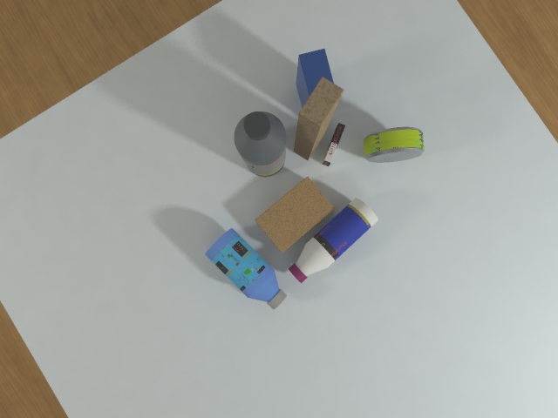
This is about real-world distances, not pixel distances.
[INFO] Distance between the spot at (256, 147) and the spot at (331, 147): 15.8 cm
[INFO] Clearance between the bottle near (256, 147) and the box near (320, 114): 1.4 cm
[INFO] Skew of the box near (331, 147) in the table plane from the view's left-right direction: 69 deg
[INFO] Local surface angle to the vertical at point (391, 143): 67 deg
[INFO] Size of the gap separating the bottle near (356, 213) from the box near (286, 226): 0.9 cm
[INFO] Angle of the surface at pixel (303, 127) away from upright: 0 deg
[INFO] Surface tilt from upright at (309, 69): 90 deg
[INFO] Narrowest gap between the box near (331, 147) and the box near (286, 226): 3.5 cm
